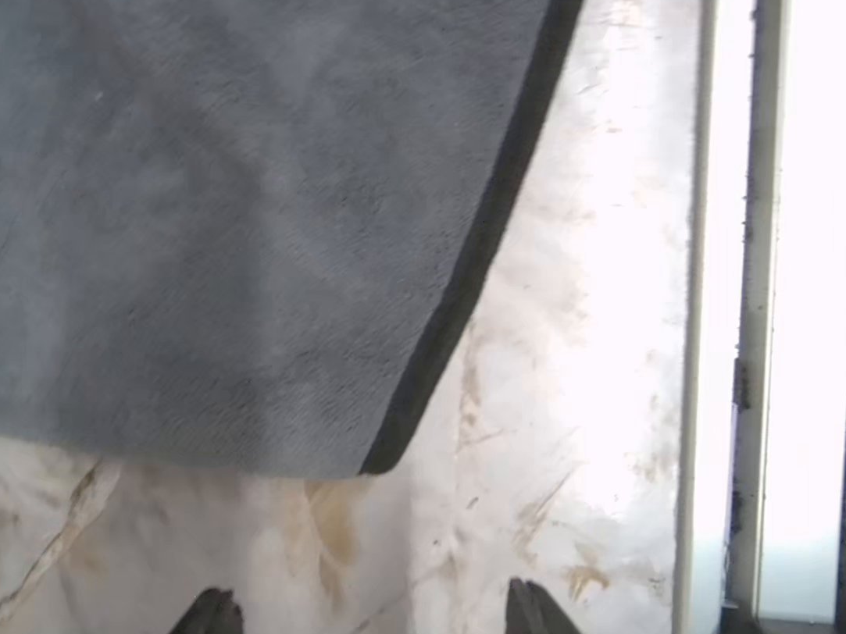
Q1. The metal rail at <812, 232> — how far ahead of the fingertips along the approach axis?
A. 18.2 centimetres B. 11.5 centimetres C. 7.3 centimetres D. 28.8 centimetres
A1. C.

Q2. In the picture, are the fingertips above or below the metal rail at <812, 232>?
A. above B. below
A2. B.

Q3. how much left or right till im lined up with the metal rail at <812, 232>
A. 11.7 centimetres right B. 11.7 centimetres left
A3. A.

